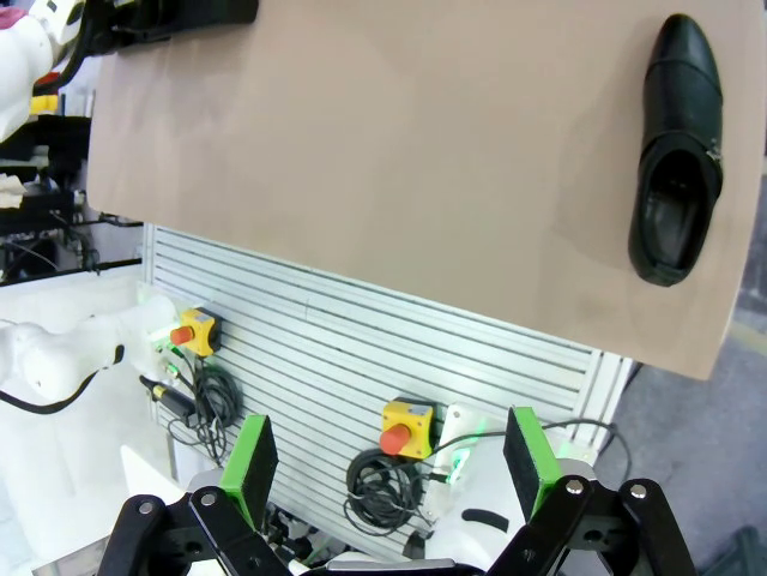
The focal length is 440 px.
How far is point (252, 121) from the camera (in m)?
0.58
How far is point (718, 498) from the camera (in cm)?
106.8
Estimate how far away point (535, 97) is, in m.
0.41
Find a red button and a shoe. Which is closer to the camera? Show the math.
Red button: pixel (396, 437), depth ≈ 61.7 cm
Shoe: pixel (680, 165), depth ≈ 30.5 cm
Depths: 30.5 < 61.7
Answer: shoe
